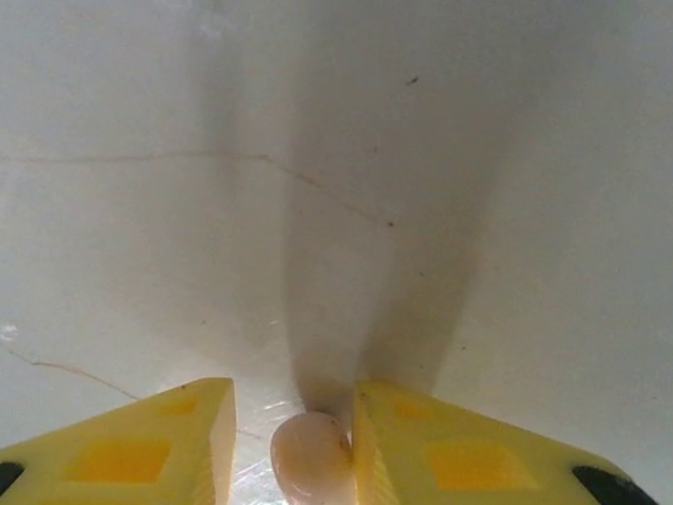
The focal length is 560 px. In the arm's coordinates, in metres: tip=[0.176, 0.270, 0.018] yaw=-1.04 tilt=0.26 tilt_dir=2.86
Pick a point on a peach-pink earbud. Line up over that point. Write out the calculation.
Peach-pink earbud: at (310, 468)
Where the gripper would land: (297, 386)
Gap right in the picture ≈ 0.004 m
Gap up in the picture ≈ -0.007 m
Picture right, in the arm's axes = (cos(yaw), sin(yaw)) = (cos(-1.04), sin(-1.04)) = (0.506, -0.862)
Picture up, in the arm's axes = (-sin(yaw), cos(yaw)) = (0.862, 0.506)
Move = gap right × picture right + gap up × picture up = 0.004 × (0.506, -0.862) + (-0.007) × (0.862, 0.506) = (-0.004, -0.007) m
New position = tip + move = (0.176, 0.270) + (-0.004, -0.007) = (0.172, 0.263) m
Distance to move = √((-0.004)² + (-0.007)²) = 0.008 m
Lined up to begin with (within 0.02 m)? 0.008 < 0.02, so yes
